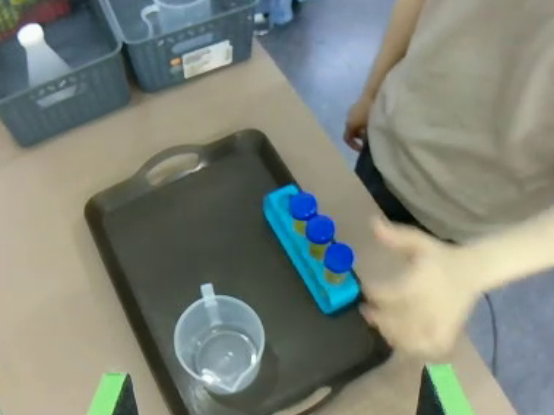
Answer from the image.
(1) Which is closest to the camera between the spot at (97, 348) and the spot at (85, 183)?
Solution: The spot at (97, 348)
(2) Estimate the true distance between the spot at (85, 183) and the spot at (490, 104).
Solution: Approximately 22.6 inches
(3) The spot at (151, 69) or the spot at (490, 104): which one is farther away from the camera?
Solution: The spot at (151, 69)
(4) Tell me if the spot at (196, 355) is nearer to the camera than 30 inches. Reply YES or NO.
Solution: YES
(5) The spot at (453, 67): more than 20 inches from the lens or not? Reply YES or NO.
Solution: YES
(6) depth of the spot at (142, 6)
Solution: Approximately 37.2 inches
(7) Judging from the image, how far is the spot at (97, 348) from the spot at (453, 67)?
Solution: Approximately 22.3 inches
